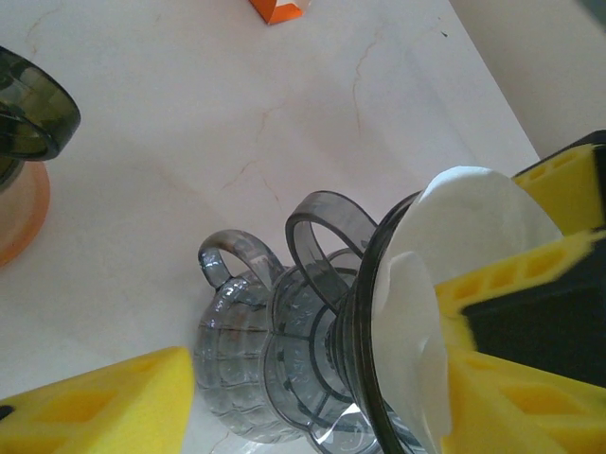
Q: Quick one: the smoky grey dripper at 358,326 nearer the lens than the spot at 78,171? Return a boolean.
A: True
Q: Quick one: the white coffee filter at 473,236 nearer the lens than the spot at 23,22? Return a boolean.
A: True
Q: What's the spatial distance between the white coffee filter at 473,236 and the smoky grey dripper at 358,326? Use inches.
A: 2.0 in.
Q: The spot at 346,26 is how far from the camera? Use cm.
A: 41.5 cm.
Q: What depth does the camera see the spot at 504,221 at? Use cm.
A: 12.5 cm.
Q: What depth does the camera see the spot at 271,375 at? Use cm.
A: 16.0 cm.
